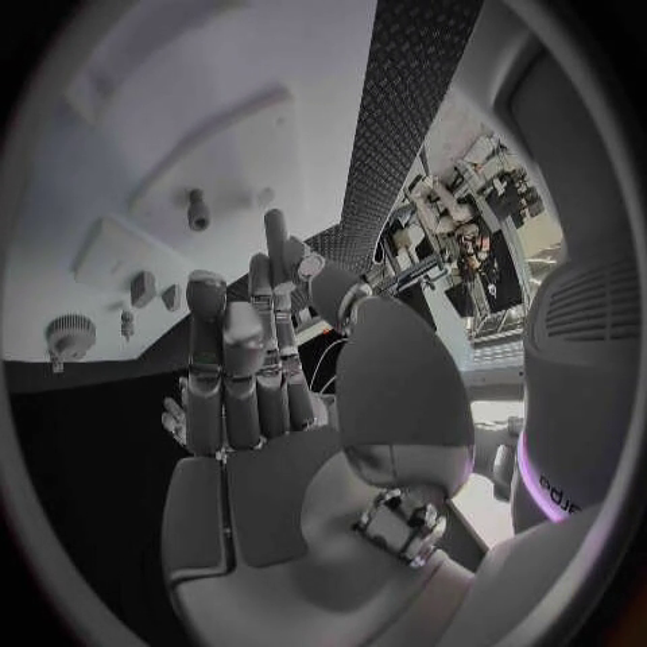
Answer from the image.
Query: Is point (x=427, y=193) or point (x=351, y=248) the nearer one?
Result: Point (x=351, y=248)
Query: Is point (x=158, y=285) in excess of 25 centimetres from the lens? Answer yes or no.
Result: No
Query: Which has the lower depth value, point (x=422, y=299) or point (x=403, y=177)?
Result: Point (x=403, y=177)
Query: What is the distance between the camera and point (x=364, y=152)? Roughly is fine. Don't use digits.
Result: Fourteen centimetres
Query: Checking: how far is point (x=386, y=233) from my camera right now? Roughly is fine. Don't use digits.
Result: One hundred eleven centimetres
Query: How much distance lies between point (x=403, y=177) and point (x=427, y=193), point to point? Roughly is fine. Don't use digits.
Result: Two hundred eighty-four centimetres
